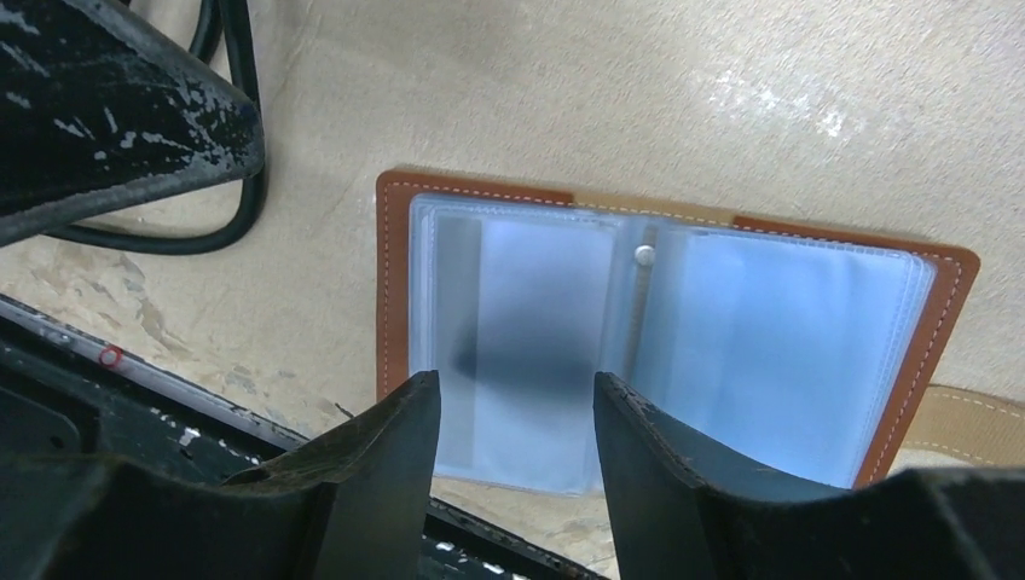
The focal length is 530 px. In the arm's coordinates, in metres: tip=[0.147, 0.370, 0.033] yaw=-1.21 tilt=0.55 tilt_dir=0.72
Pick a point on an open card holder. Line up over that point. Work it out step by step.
Open card holder: at (677, 351)
Where the gripper would land: (527, 366)
Error right in the image ~ 0.044 m
Error up in the image ~ 0.009 m
Image right, in the arm's axes = (cos(yaw), sin(yaw)) = (cos(-1.21), sin(-1.21)) = (0.353, -0.936)
Image up, in the arm's axes = (-sin(yaw), cos(yaw)) = (0.936, 0.353)
Move = error right * image right + error up * image up = 0.044 * (0.353, -0.936) + 0.009 * (0.936, 0.353) = (0.024, -0.038) m
New position = tip + move = (0.147, 0.370) + (0.024, -0.038) = (0.171, 0.332) m
Length of the move = sqrt(0.024**2 + (-0.038)**2) = 0.045 m
Already lined up (within 0.02 m)? 0.045 >= 0.02, so no
